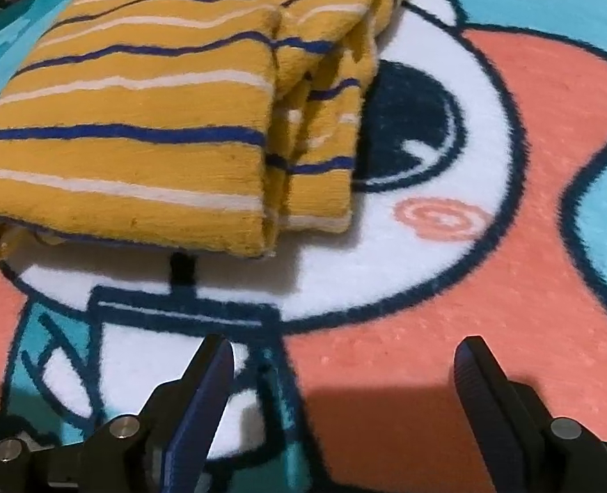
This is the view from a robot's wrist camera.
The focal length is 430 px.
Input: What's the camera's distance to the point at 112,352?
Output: ~17.4cm
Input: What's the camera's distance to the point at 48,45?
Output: ~18.0cm
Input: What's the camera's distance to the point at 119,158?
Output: ~14.1cm
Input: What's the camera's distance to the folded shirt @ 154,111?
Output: ~14.1cm
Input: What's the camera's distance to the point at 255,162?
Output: ~13.0cm
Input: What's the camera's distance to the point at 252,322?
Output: ~16.8cm
